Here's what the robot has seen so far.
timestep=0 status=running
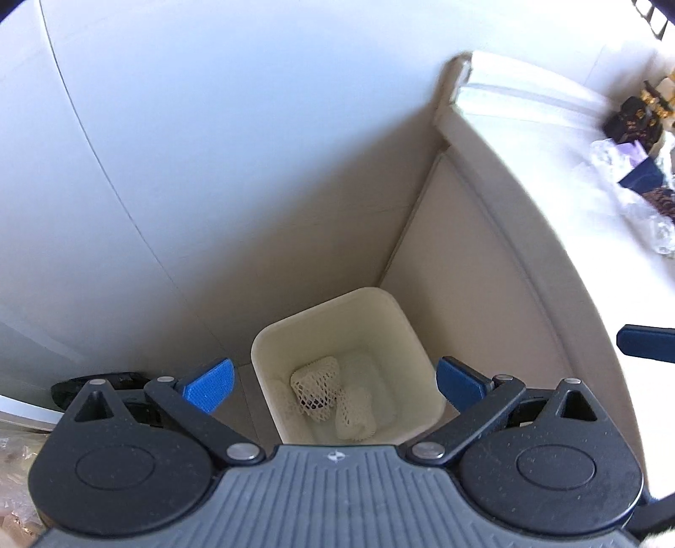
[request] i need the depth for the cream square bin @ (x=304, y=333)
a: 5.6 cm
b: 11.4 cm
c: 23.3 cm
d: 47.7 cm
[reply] d
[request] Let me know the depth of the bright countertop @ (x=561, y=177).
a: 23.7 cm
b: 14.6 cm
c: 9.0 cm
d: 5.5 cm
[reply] a
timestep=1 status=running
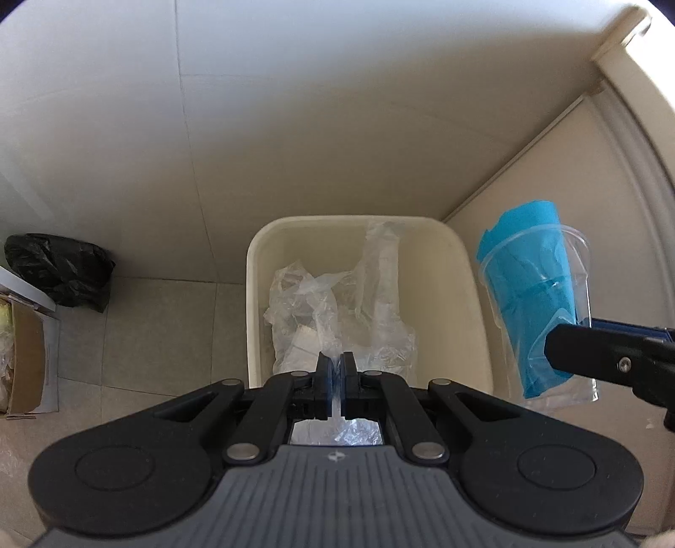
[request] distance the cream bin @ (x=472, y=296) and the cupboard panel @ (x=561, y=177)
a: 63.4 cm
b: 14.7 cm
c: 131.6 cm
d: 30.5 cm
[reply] b
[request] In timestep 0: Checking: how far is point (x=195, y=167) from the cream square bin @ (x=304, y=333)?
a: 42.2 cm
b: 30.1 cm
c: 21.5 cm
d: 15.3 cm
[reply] b
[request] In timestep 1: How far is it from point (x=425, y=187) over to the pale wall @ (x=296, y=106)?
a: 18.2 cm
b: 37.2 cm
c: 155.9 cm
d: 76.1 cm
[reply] a
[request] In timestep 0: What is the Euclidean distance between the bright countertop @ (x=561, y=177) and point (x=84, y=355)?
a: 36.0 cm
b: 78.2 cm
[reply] b
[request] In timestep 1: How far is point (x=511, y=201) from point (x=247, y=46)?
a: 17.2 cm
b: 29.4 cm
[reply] b
